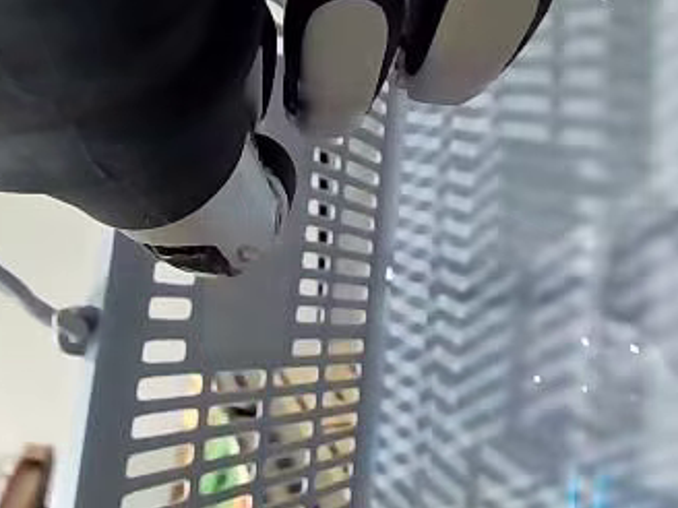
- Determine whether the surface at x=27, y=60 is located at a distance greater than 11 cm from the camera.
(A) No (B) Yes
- (A)
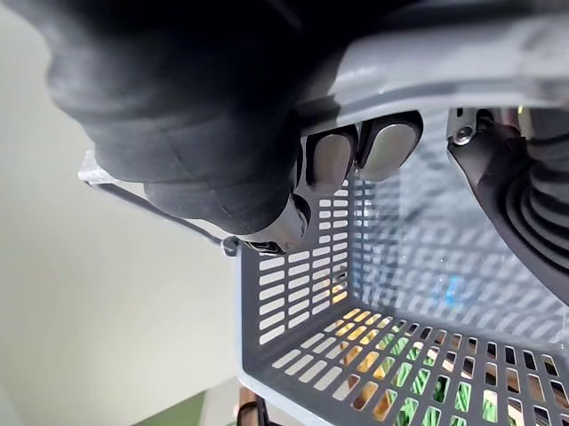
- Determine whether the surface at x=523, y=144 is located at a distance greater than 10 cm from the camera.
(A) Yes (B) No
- (A)
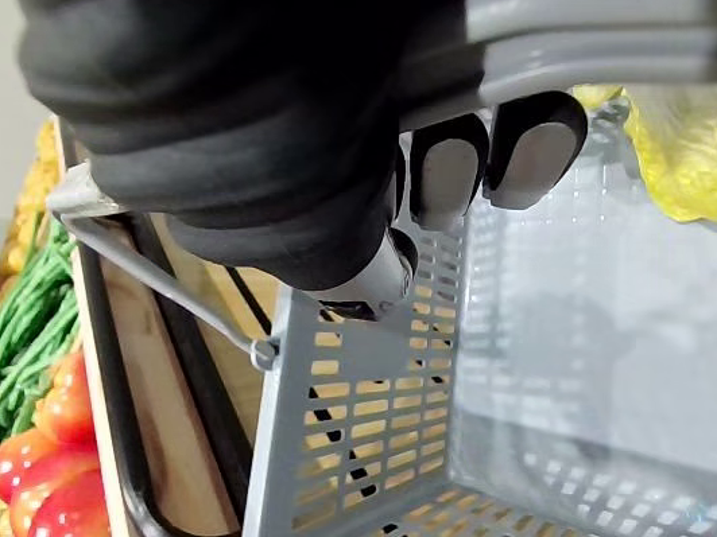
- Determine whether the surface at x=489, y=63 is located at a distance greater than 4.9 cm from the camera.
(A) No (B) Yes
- (B)
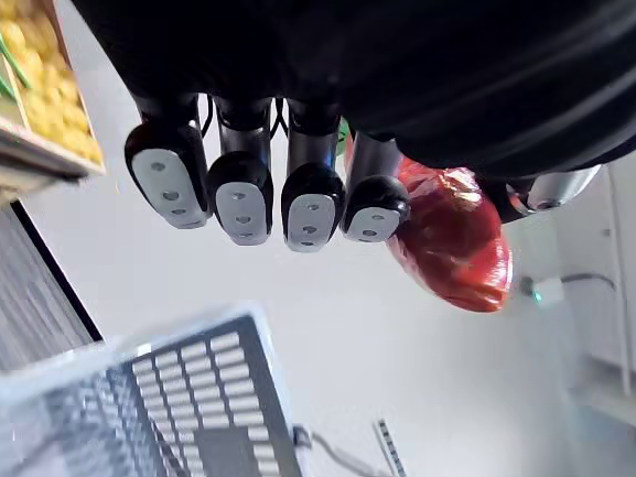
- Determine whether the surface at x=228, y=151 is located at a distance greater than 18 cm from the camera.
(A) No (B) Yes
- (A)
